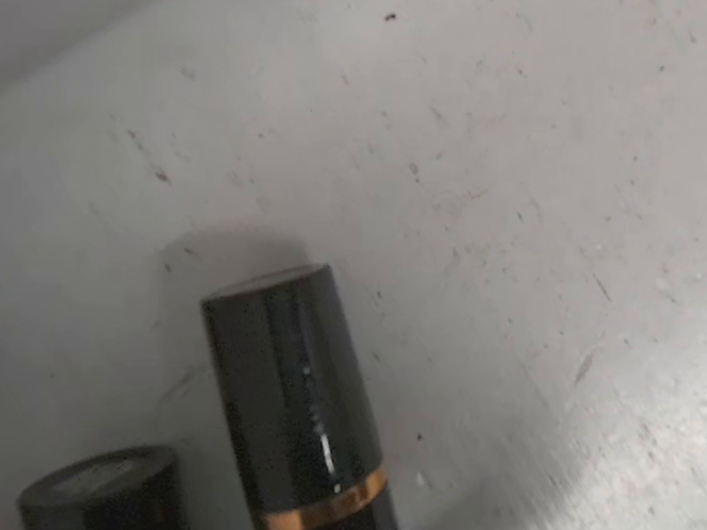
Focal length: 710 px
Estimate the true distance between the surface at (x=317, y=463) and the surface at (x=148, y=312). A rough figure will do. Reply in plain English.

Measured point to point, the surface at (x=317, y=463) and the surface at (x=148, y=312) are 4 centimeters apart.

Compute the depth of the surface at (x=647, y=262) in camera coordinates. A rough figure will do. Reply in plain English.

The distance from the camera to the surface at (x=647, y=262) is 12 centimeters.

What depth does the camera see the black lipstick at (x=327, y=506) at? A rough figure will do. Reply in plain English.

From the viewpoint of this photo, the black lipstick at (x=327, y=506) is 11 centimeters away.

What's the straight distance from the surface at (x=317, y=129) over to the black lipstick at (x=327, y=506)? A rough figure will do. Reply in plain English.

As the crow flies, the surface at (x=317, y=129) to the black lipstick at (x=327, y=506) is 5 centimeters.

